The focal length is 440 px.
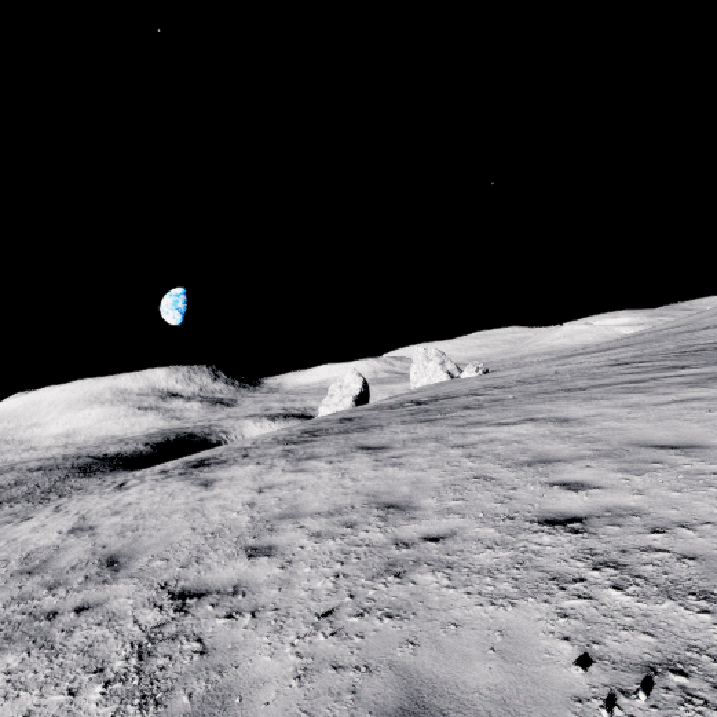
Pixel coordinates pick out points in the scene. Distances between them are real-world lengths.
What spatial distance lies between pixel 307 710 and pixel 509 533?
2.81m

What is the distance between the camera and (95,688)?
3524 millimetres

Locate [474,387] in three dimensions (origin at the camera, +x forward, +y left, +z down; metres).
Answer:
(21.99, -5.59, 1.43)

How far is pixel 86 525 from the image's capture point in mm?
9260

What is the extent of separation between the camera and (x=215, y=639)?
3.93 metres

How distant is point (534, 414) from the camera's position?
10.7m

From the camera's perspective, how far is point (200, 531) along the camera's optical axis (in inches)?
276

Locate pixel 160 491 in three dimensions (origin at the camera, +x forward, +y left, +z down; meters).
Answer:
(11.10, 5.06, 3.41)

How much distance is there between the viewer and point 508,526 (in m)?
5.09

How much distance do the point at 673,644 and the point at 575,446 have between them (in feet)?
15.6

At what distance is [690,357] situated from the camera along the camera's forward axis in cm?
1573

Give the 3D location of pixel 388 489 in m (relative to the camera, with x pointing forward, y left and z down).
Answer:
(7.23, -0.46, 2.11)

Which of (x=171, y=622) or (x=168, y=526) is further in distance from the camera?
(x=168, y=526)

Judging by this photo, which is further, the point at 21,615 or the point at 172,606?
the point at 21,615

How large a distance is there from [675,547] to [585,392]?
8.97m

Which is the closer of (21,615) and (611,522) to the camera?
(611,522)

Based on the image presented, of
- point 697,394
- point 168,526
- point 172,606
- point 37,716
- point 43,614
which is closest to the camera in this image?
point 37,716

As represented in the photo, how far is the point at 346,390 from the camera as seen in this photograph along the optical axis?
56.5 meters

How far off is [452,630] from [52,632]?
4167 millimetres

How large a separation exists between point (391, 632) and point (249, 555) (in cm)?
268

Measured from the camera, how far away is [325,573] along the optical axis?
482 cm

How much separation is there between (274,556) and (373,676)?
8.60 ft

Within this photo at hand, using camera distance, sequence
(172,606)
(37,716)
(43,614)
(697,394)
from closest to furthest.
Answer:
1. (37,716)
2. (172,606)
3. (43,614)
4. (697,394)
